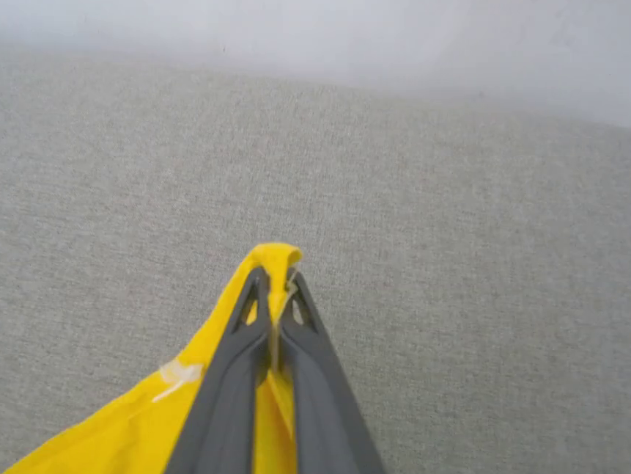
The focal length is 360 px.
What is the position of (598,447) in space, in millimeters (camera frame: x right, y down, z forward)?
(129, 97, 174)

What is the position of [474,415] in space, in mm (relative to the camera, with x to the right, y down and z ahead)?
(72, 81, 172)

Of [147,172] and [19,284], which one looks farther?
[147,172]

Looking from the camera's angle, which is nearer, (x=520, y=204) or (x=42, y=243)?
(x=42, y=243)

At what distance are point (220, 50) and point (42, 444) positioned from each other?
37.5cm

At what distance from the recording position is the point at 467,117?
270 millimetres

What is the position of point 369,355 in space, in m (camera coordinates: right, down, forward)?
(0.025, 0.056, 0.177)

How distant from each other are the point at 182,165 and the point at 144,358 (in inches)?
4.61

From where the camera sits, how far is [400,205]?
8.65 inches

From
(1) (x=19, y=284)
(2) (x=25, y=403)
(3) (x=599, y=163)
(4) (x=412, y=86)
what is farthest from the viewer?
(4) (x=412, y=86)

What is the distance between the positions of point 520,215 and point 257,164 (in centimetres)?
16.2

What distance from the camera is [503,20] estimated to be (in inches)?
12.49

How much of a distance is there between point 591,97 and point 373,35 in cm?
22.7

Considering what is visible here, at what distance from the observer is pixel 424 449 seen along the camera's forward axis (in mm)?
163

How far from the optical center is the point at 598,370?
19.0 centimetres

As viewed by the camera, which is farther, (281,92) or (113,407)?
(281,92)

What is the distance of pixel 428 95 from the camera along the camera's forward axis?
15.57 inches

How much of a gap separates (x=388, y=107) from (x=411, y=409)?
199 millimetres

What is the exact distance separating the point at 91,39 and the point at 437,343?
0.467m

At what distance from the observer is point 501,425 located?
0.563 ft

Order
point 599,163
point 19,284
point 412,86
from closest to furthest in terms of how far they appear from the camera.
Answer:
1. point 19,284
2. point 599,163
3. point 412,86

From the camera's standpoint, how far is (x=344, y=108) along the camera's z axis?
26.2 cm

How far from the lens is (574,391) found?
18.4 cm
